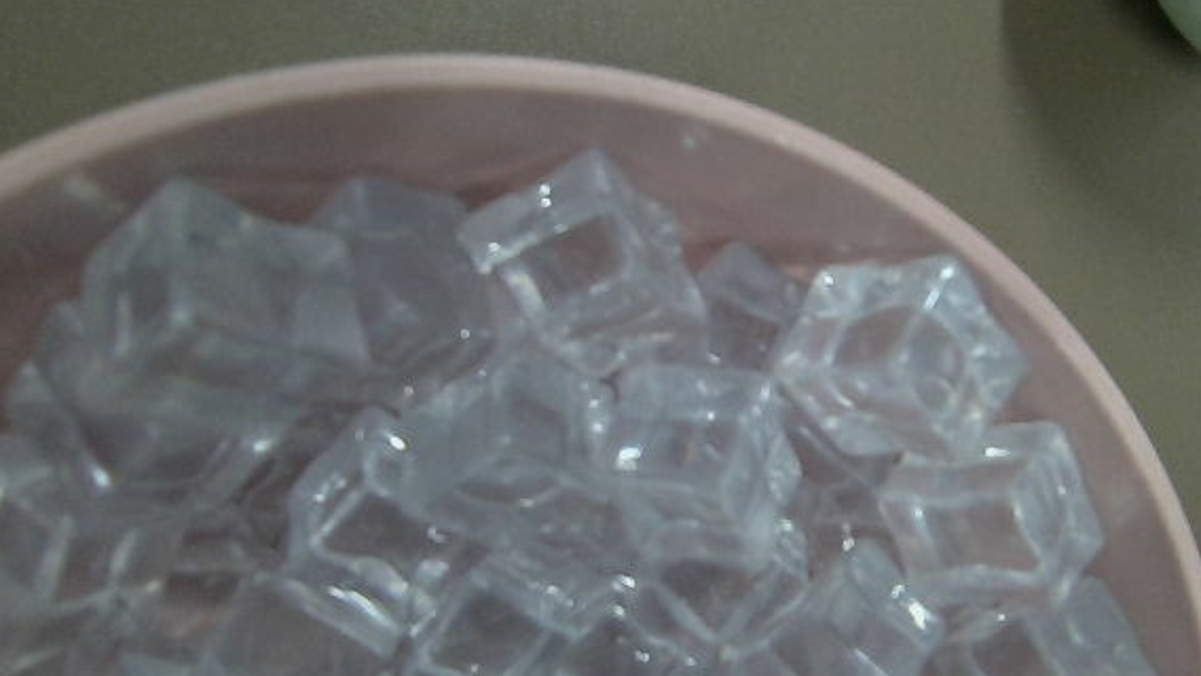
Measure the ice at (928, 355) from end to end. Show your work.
Actual span ≈ 3.3 cm
Edges: (774, 355), (1022, 355)
Span in the image = 1022 - 774 = 248 px
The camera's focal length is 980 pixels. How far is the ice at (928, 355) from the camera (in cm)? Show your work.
Depth = focal length × actual span / span in the image = 980 × 3.3 / 248 = 13.0 cm
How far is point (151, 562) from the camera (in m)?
0.133
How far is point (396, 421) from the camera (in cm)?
13.7
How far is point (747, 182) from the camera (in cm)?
12.4
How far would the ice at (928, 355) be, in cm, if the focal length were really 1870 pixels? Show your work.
Depth = focal length × actual span / span in the image = 1870 × 3.3 / 248 = 24.9 cm
